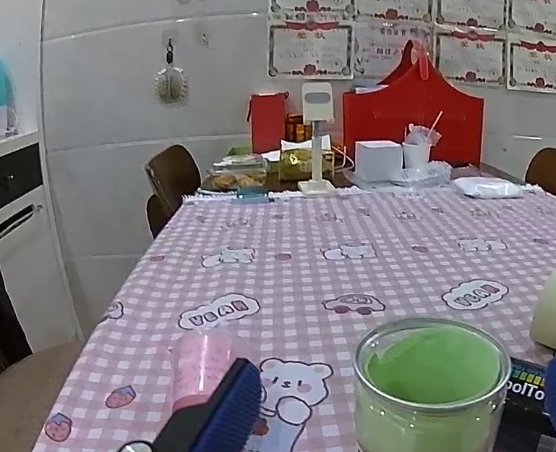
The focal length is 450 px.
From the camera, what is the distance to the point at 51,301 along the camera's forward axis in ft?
4.80

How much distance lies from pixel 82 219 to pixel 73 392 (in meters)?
1.28

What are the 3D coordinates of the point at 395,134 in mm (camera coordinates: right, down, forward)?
(326, -262, 1217)

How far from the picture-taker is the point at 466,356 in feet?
0.62

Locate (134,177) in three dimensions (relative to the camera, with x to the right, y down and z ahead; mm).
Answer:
(-498, -165, 1473)

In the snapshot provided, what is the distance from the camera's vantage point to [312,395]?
35.0 cm

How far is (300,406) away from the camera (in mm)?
338

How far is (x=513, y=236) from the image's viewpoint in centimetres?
65.8

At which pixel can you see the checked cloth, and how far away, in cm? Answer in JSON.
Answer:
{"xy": [324, 267], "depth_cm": 59.1}

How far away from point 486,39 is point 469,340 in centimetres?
144.9

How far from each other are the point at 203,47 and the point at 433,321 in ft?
4.39

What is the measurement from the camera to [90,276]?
1585 mm

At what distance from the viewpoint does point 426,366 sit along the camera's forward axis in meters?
0.20

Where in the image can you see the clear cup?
(430, 442)

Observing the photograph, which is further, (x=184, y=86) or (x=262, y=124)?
(x=184, y=86)

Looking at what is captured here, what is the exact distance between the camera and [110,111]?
1.41 metres

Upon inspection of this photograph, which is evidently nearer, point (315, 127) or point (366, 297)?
point (366, 297)

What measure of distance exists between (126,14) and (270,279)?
1181 mm

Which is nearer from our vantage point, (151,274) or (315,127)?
(151,274)
